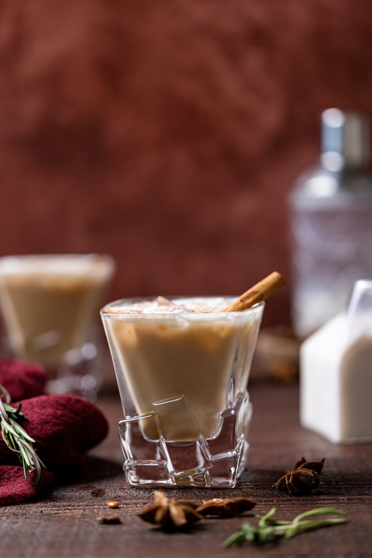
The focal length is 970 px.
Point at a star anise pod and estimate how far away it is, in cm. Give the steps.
Position in the image: (170, 511)
Edges: (140, 511), (201, 515)
Apparent span = sqrt((201 - 140)^2 + (515 - 511)^2) = 61 px
True span ≈ 2.8 cm
Distance = focal length * true span / apparent span = 970 * 2.8 / 61 = 44.5 cm
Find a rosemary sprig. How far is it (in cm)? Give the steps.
Position in the image: (283, 525)
Edges: (223, 542), (345, 513)
Apparent span = sqrt((345 - 223)^2 + (542 - 513)^2) = 125 px
True span ≈ 5.7 cm
Distance = focal length * true span / apparent span = 970 * 5.7 / 125 = 44.2 cm
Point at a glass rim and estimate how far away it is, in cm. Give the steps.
Position in the image: (175, 315)
Edges: (100, 309), (264, 306)
Apparent span = sqrt((264 - 100)^2 + (309 - 306)^2) = 164 px
True span ≈ 8.4 cm
Distance = focal length * true span / apparent span = 970 * 8.4 / 164 = 49.7 cm
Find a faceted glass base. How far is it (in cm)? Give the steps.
Position in the image: (186, 453)
Edges: (124, 462), (247, 443)
Apparent span = sqrt((247 - 124)^2 + (462 - 443)^2) = 124 px
True span ≈ 6.6 cm
Distance = focal length * true span / apparent span = 970 * 6.6 / 124 = 51.6 cm
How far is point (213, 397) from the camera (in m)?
0.504
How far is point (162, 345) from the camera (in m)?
0.496
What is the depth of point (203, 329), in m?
0.495
